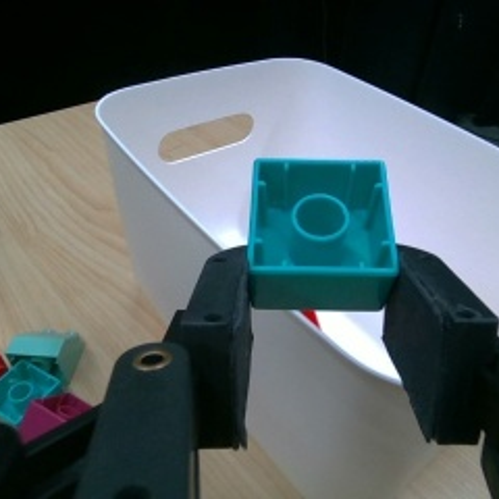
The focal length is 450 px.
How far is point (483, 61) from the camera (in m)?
1.911
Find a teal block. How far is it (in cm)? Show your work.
Pixel: (50, 348)
Edges: (14, 336), (78, 362)
Span in pixels = √((78 − 14)² + (362 − 336)²) = 69 px
Physical span ≈ 4.1 cm
Distance = focal length × physical span ÷ span in pixels = 450 × 4.1 ÷ 69 = 26.7 cm
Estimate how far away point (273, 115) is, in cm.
36.3
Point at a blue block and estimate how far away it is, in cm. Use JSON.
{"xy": [28, 383], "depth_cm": 26.3}
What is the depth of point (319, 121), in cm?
35.7
